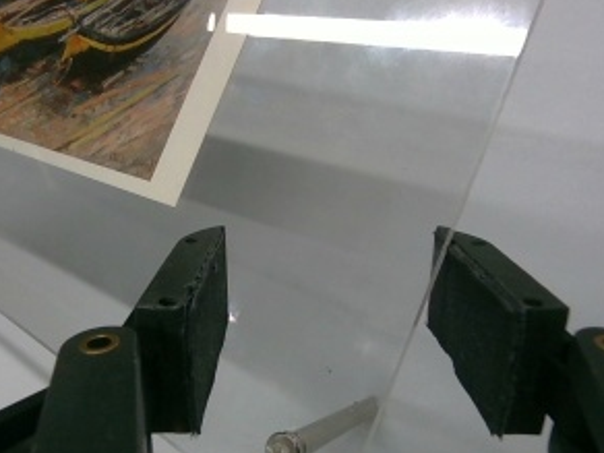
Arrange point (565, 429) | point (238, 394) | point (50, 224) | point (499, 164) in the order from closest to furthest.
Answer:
point (565, 429)
point (238, 394)
point (499, 164)
point (50, 224)

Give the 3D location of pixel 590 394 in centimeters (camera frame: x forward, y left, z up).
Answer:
(6.3, -4.0, -2.3)

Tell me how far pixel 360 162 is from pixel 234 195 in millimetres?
64

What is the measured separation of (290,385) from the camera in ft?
0.517

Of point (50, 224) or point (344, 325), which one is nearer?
point (344, 325)

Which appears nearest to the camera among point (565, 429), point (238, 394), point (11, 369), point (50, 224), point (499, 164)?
point (565, 429)

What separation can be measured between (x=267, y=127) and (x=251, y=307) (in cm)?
10.7

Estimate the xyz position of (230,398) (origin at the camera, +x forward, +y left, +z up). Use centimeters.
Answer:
(16.1, 2.6, -6.2)

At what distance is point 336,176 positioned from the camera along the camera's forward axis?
0.693 feet

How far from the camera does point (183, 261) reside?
89mm

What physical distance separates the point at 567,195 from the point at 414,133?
7.2 centimetres

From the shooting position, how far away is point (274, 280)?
18.7 centimetres

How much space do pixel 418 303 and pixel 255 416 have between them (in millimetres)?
72

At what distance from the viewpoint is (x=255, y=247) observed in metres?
0.201

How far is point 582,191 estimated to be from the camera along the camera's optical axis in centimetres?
19.6

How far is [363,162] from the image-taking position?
212mm

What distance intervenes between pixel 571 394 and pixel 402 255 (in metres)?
0.113

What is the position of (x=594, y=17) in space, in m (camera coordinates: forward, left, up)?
(0.283, -0.181, 0.129)

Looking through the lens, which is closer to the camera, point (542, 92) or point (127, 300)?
point (127, 300)

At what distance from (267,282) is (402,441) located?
3.11 inches

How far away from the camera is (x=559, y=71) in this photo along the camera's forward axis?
253 millimetres

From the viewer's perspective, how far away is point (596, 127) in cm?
22.0

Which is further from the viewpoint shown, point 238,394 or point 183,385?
point 238,394
